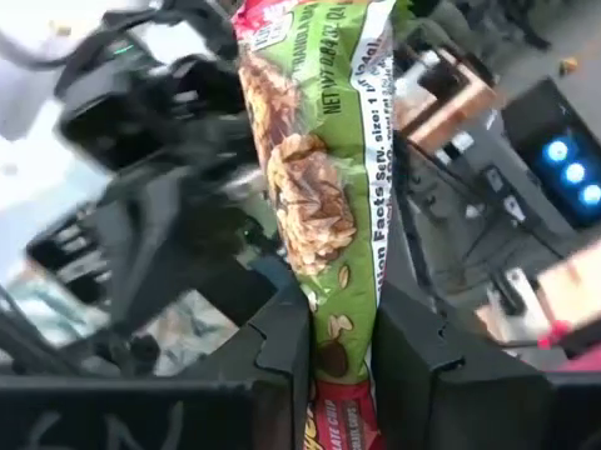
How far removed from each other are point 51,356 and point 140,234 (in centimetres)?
38.8

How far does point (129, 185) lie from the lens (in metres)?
0.21

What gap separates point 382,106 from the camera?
84 millimetres

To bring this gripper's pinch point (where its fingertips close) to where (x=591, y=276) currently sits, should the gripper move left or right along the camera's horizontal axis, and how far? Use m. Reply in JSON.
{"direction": "right", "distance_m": 0.313}

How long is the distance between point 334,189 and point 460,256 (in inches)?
87.05

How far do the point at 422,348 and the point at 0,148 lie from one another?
3.63 metres

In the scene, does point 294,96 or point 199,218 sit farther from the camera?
point 199,218

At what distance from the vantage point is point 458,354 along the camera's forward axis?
0.06 meters

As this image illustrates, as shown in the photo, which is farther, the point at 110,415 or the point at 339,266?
the point at 339,266

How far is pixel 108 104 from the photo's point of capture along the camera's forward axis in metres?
0.19

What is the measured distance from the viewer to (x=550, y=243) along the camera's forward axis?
1717 millimetres

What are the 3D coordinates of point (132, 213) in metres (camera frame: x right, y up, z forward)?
(-0.082, 0.006, 0.198)

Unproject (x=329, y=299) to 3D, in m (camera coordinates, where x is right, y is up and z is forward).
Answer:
(0.006, -0.016, 0.085)

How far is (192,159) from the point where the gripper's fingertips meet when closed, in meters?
0.13

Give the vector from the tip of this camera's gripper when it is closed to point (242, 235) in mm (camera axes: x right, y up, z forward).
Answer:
(-42, 12, 105)

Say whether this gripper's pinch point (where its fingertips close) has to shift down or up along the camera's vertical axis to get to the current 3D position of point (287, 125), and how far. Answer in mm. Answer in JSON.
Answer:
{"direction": "up", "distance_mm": 39}

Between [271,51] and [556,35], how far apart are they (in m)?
4.38

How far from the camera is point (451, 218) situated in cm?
248.7

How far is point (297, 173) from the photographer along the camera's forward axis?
86mm

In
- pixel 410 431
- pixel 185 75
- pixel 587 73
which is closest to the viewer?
pixel 410 431

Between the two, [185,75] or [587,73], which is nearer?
[185,75]

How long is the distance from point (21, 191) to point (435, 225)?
2898mm

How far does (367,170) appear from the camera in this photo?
0.09 metres

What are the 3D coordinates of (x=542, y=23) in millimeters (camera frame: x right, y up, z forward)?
(2355, 1965, 3886)

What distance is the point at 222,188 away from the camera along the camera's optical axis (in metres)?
0.20

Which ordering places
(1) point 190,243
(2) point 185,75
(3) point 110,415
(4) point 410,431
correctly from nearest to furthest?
(3) point 110,415
(4) point 410,431
(1) point 190,243
(2) point 185,75

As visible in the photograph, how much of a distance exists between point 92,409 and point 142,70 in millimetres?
219
